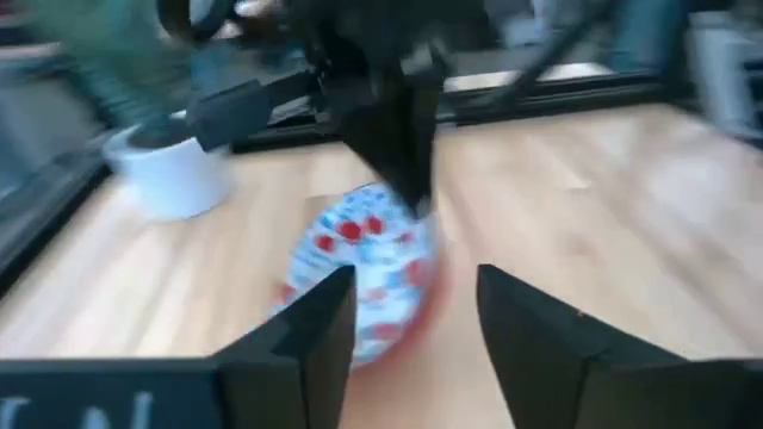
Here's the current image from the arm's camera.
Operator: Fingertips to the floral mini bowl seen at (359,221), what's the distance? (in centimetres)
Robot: 10.7
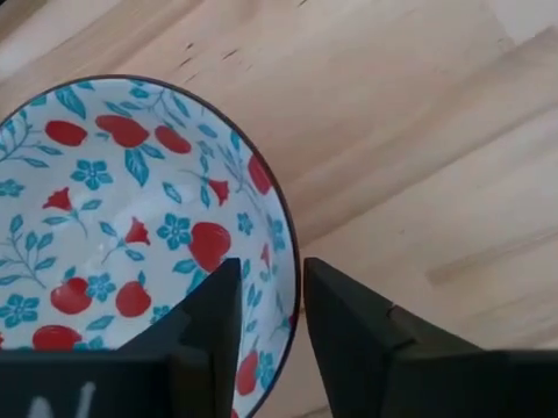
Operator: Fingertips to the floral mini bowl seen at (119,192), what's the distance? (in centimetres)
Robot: 8.1
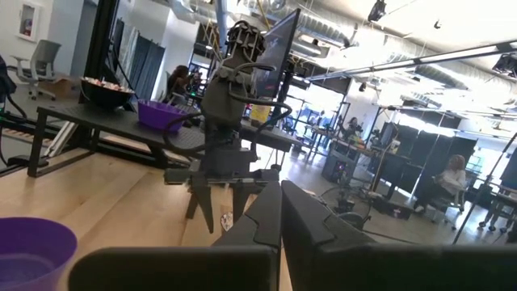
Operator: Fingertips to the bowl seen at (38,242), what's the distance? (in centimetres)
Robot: 35.4
